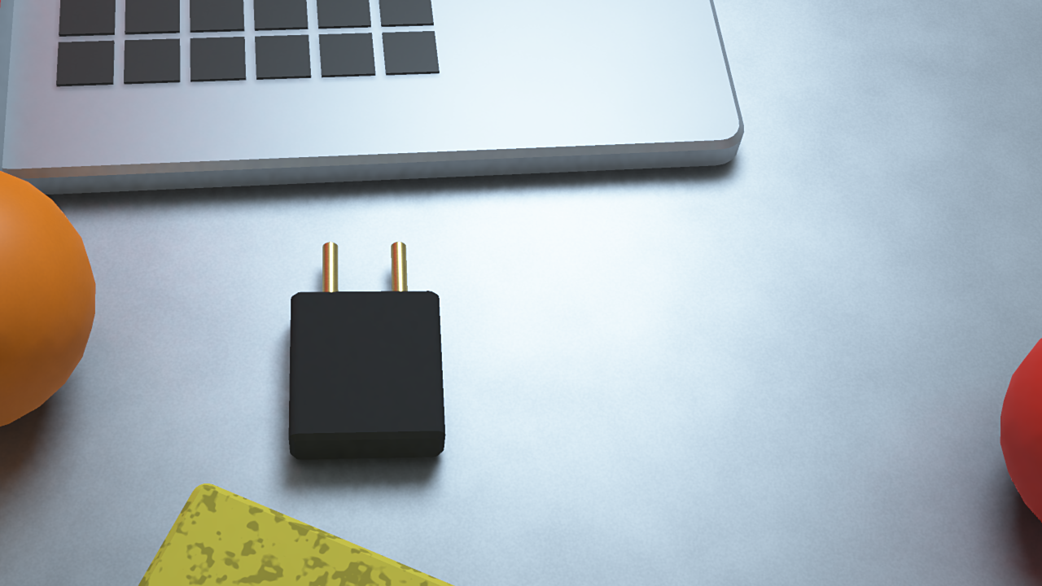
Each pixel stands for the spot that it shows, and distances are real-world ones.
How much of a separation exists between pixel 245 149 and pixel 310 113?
23mm

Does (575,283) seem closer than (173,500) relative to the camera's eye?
No

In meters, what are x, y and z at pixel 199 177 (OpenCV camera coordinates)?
(-0.092, -0.033, 0.435)

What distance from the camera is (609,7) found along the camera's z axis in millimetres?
477

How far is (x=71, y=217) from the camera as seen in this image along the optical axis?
0.43 m

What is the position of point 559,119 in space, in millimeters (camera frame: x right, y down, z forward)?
(11, -51, 451)

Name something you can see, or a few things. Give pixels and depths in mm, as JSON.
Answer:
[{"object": "plug", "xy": [365, 369], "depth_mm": 399}]

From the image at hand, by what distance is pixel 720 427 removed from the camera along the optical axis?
1.361ft

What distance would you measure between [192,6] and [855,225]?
8.27 inches

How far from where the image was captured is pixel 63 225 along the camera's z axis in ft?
1.23

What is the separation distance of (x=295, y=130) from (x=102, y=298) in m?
0.07

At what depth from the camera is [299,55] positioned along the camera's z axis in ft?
1.49

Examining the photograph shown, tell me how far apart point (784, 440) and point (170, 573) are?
0.555ft

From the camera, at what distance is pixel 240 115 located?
0.44m

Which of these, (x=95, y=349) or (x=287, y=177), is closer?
(x=95, y=349)

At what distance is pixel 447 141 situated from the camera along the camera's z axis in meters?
0.44

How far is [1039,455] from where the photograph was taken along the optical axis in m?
0.38
